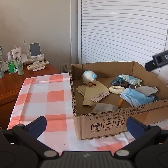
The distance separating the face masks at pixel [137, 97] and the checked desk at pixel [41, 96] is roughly 0.283 m.
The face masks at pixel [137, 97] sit 0.273 m from the camera.
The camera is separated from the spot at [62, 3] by 0.828 m.
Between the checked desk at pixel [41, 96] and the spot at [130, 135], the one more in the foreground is the spot at [130, 135].
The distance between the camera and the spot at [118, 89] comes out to 0.362 m.
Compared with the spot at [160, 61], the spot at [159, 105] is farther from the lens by 0.066 m.
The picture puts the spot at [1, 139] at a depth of 0.064 m.
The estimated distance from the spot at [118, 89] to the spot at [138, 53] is 0.343 m.
